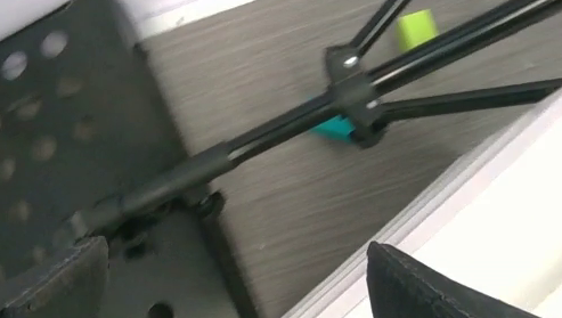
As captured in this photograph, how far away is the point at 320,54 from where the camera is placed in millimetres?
466

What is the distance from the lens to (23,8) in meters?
0.428

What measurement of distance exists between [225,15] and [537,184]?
1.168 feet

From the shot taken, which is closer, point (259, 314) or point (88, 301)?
point (88, 301)

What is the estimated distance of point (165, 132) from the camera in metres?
0.418

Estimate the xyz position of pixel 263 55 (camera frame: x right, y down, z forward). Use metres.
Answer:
(-0.017, -0.096, 0.467)

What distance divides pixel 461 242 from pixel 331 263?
24.9 centimetres

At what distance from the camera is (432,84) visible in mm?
457

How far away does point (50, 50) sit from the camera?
43.9 cm

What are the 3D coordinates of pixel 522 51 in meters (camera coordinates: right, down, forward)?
(0.215, -0.095, 0.461)

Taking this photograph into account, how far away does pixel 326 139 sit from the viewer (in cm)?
44.9

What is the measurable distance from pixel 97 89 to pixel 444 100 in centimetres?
28.7

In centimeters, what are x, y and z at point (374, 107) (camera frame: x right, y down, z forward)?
(5.9, -3.2, 32.3)

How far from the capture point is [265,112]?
0.456 m

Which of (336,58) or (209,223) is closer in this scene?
(336,58)

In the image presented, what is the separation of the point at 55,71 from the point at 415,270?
413 millimetres

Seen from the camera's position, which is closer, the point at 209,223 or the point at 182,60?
the point at 209,223

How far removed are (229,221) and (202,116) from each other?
3.99 inches

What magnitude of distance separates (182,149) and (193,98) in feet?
0.192

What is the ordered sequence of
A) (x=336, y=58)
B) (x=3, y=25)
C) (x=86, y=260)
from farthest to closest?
(x=3, y=25) > (x=336, y=58) > (x=86, y=260)

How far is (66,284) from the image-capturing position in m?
0.108

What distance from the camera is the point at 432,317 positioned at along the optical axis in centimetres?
9.6

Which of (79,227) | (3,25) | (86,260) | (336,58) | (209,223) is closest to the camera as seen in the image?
(86,260)
